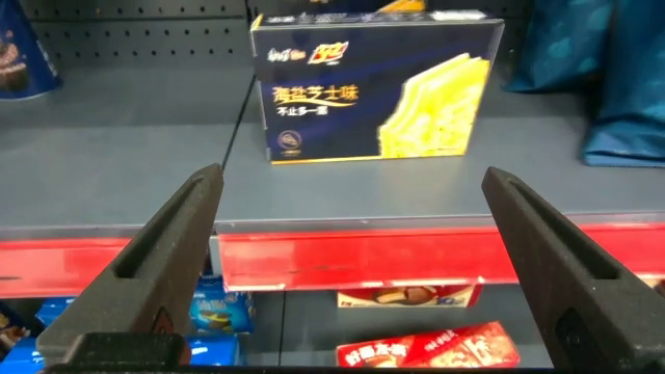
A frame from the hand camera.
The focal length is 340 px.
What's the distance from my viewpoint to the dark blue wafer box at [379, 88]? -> roughly 245 mm
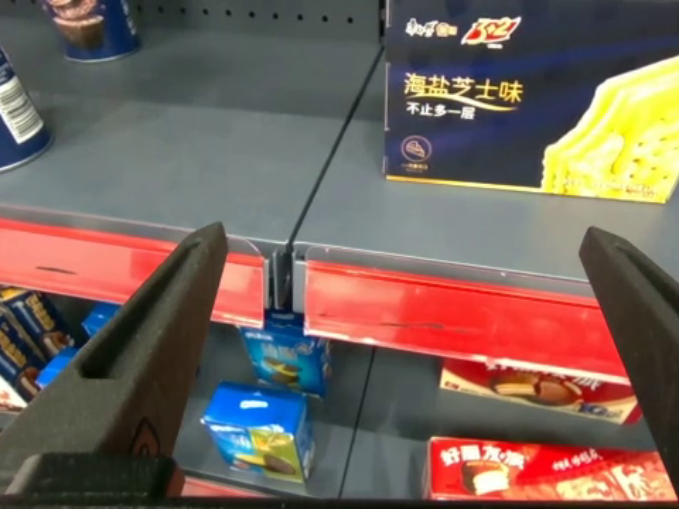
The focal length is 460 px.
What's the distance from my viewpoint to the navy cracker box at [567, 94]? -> roughly 222 mm
